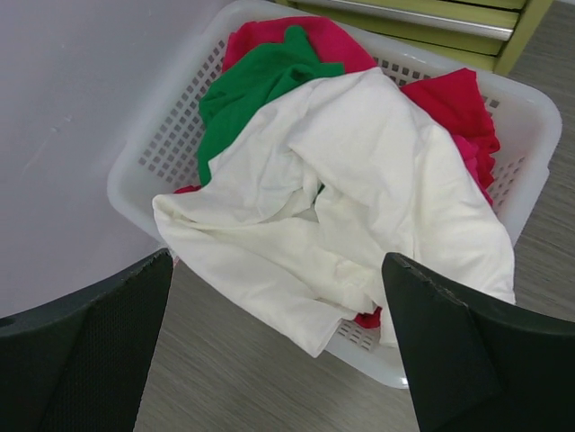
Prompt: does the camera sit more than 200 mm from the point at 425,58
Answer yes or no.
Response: Yes

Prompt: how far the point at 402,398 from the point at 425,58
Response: 317 mm

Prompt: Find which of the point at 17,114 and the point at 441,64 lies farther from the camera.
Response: The point at 441,64

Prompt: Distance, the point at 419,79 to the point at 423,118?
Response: 83 mm

